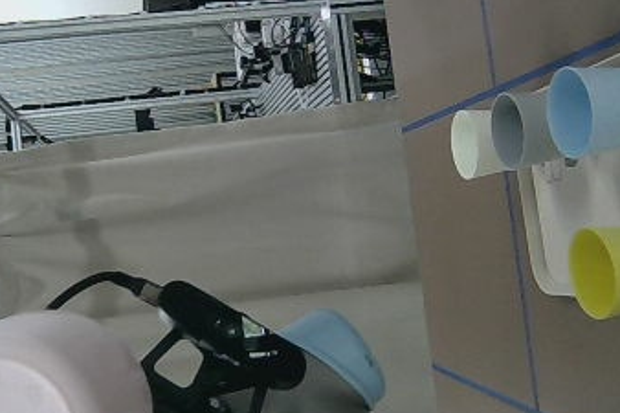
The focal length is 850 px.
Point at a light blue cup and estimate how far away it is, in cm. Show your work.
Pixel: (602, 109)
Edge pixels: (609, 68), (609, 149)
Span in the image = 149 - 68 = 81 px
True span ≈ 6.5 cm
Distance = focal length · true span / span in the image = 850 · 6.5 / 81 = 68.2 cm
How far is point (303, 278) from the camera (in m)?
2.006
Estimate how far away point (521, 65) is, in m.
0.970
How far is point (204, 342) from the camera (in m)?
0.486
